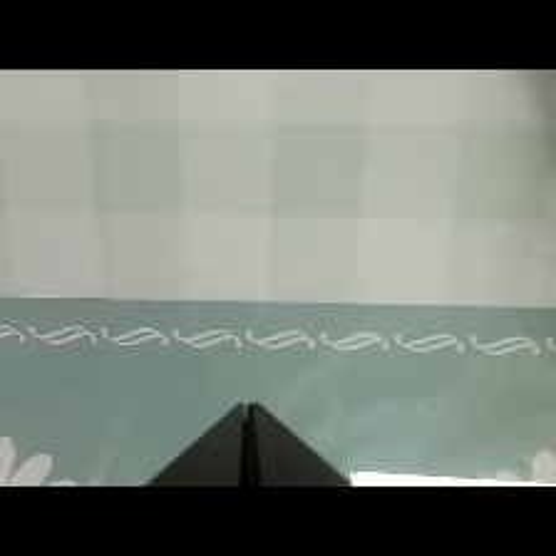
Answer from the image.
the point at (35,301) observed depth (centimetres) = 29
depth of the point at (271,120) (centimetres) = 26
the point at (517,326) depth value (centimetres) = 28
the point at (512,413) observed depth (centimetres) = 30
the point at (495,430) depth estimate (centimetres) = 30
